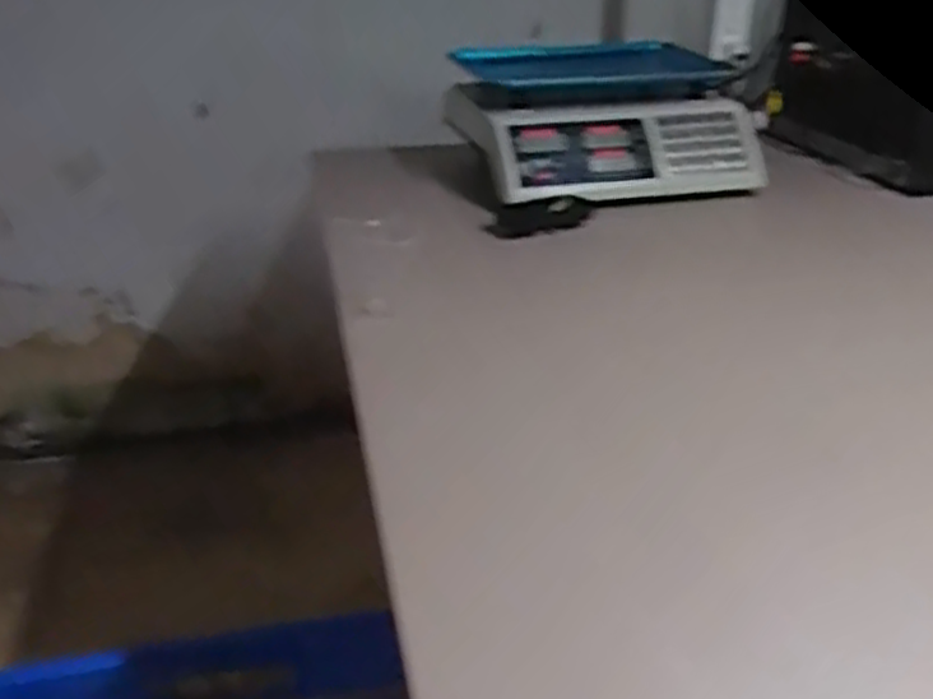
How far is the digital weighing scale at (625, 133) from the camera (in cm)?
121.3
